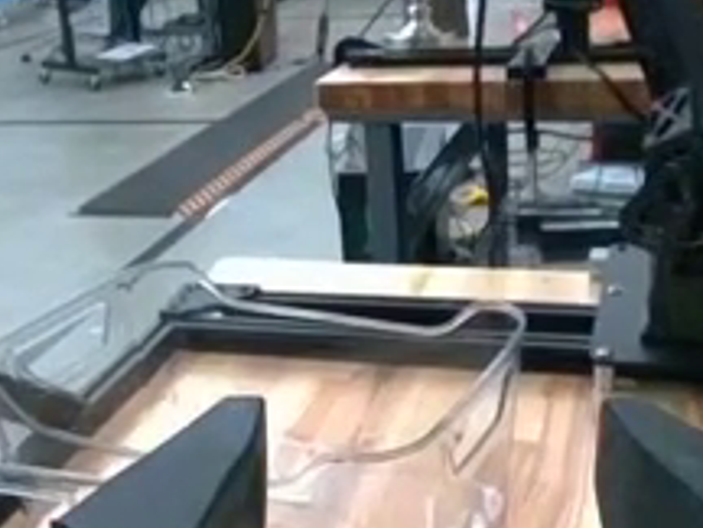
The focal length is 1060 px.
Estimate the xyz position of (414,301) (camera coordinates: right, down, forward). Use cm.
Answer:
(4.7, 2.8, 79.0)

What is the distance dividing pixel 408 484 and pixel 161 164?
12.146ft

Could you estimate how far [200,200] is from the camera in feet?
12.24

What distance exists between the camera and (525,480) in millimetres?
586

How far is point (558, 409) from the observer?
0.66 meters

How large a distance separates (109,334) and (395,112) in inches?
40.04

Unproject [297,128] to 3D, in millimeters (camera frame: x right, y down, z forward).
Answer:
(-227, -569, 4451)

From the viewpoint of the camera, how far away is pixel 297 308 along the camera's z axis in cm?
79.7

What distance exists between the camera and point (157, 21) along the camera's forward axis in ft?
18.19

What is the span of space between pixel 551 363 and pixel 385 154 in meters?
1.22

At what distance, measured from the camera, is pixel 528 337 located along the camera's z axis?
0.72 meters

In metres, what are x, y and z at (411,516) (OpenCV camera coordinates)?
(0.032, 0.134, 0.561)

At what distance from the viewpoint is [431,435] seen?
627 millimetres

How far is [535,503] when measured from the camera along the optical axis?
1.855 feet

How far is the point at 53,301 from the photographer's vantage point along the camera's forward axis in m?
3.02
